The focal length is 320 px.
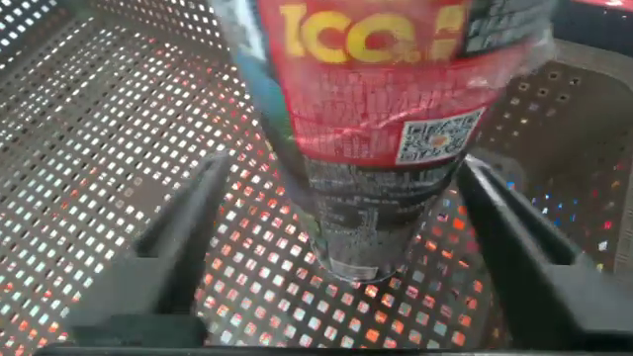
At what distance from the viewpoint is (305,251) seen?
238mm

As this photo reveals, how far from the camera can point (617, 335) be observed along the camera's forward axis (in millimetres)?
66

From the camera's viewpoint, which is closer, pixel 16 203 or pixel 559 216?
pixel 559 216

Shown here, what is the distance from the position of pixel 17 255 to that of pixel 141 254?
0.276 meters

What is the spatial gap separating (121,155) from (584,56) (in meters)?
0.356

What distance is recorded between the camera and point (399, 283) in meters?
0.219

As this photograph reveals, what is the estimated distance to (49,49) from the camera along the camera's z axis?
0.345 meters

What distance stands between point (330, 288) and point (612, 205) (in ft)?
0.536

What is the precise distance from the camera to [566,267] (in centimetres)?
8.1

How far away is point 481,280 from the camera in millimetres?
210

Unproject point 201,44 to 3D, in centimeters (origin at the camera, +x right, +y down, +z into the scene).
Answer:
(-11.1, -13.3, 31.4)

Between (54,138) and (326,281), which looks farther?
(54,138)

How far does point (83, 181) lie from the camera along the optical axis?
28.7 cm

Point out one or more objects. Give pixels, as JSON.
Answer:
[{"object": "can", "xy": [371, 129]}]

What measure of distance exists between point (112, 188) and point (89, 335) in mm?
254

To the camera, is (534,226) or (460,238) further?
(460,238)

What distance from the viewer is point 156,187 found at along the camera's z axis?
27.1 centimetres

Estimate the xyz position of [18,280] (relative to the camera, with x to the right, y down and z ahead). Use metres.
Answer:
(-0.237, 0.078, 0.258)
